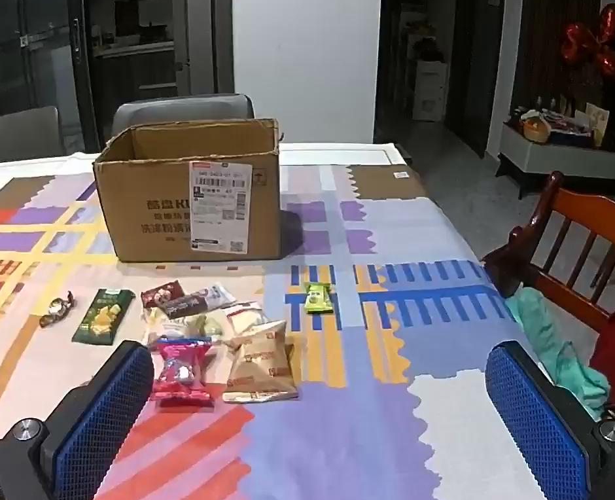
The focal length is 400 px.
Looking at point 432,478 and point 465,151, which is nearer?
point 432,478

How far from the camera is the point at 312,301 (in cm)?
46.1

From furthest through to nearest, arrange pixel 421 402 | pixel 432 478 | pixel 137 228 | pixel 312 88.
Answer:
pixel 312 88, pixel 137 228, pixel 421 402, pixel 432 478

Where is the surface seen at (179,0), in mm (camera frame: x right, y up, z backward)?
(-609, 1145, -1552)

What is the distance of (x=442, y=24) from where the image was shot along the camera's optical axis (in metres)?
3.245

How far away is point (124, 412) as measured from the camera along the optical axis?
8.5 cm

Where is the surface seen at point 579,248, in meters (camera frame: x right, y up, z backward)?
(1.492, -0.015, -1.854)

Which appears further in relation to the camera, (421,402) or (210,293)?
(210,293)

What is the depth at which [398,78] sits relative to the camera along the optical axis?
3.679m

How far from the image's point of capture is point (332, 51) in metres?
1.496

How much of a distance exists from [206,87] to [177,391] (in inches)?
64.59

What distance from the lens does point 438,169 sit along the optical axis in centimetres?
267.7

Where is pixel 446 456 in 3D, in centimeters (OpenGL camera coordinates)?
(11.7, -17.9, -30.0)

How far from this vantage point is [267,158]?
0.453 m

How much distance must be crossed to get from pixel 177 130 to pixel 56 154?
2.290ft

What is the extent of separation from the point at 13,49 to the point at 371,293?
2133mm

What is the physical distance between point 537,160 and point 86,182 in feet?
7.782

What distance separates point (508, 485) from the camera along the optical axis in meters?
0.267

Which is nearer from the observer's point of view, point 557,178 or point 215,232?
point 215,232

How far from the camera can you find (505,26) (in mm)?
2256

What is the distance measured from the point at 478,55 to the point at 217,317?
3.230 metres

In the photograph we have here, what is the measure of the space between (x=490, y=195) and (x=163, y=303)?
235.3 cm

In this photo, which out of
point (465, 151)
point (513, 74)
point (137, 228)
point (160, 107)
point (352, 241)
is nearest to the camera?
point (137, 228)
